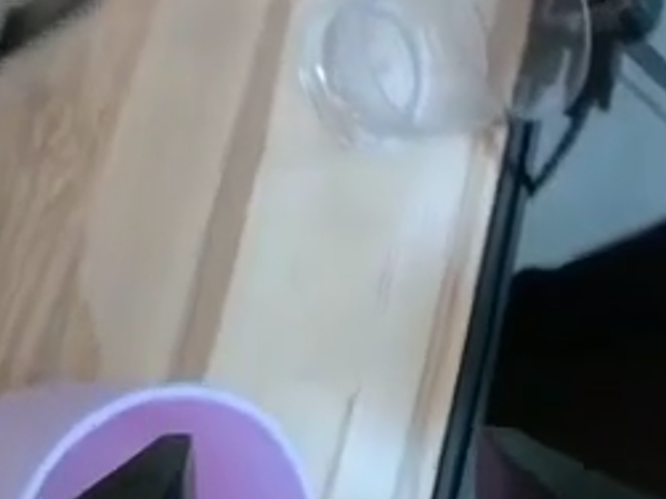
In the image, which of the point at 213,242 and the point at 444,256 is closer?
the point at 213,242

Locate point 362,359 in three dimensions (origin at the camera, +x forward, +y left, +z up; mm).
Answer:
(372, -12, -48)

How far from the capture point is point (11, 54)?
0.420 feet

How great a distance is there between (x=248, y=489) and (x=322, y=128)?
0.173 metres

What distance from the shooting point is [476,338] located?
16.44 inches

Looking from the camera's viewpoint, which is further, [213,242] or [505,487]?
[213,242]

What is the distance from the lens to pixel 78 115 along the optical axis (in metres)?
0.293

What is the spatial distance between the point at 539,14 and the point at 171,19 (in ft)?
0.696

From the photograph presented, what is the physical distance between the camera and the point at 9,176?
0.276m

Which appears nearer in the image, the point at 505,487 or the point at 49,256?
the point at 505,487

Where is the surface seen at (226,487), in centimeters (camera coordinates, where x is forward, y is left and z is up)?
(24.2, 3.1, -6.9)

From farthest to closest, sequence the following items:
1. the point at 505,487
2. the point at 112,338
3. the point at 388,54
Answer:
1. the point at 388,54
2. the point at 112,338
3. the point at 505,487

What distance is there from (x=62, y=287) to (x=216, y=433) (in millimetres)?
89

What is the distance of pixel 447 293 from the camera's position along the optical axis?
40.9cm

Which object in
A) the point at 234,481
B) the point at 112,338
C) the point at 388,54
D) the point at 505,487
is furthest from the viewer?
the point at 388,54

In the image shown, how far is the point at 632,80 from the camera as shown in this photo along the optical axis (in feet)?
6.944

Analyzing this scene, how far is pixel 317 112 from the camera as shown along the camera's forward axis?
0.363 meters

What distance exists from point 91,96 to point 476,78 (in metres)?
0.201

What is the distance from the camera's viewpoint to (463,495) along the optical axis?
0.406 meters

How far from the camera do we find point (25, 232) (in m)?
0.278

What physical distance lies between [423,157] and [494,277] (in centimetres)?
7.2

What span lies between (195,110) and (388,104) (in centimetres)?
9.8

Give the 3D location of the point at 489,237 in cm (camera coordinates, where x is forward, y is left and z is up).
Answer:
(43.0, -7.5, 0.5)
